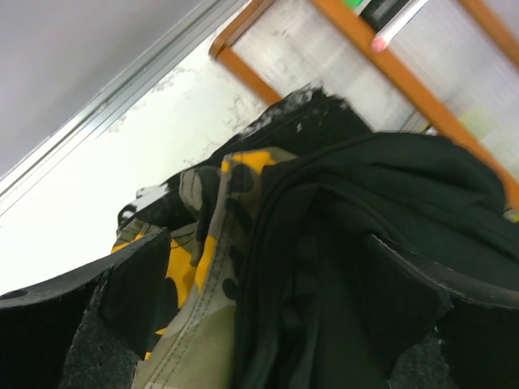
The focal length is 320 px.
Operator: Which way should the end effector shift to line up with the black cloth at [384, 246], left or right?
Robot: Right.
